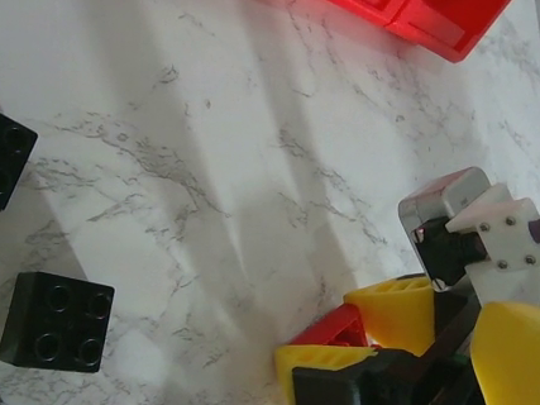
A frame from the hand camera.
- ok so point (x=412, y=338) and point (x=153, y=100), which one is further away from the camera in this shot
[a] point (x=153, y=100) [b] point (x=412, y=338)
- b
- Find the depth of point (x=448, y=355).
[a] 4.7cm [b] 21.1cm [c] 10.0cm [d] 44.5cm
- b
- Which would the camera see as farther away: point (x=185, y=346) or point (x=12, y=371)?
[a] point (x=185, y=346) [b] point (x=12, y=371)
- a
